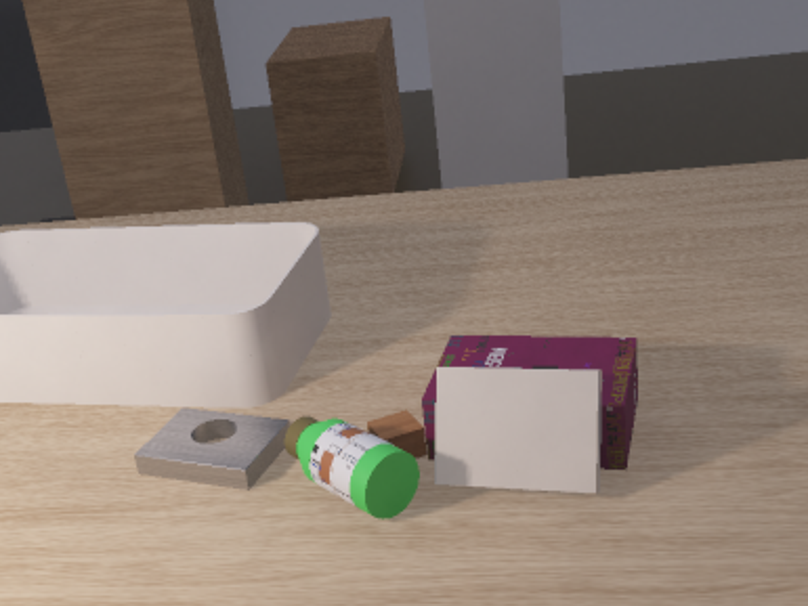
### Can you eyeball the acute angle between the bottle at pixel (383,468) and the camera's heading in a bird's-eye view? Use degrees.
39

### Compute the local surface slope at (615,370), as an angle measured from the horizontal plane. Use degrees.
0

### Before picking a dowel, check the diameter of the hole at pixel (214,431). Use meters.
0.03

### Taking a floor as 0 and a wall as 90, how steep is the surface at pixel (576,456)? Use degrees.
62

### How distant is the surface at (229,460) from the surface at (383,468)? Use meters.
0.13

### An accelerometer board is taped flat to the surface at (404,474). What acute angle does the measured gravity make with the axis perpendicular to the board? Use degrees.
90

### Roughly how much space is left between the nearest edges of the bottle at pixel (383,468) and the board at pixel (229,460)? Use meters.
0.02

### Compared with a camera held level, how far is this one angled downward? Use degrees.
25

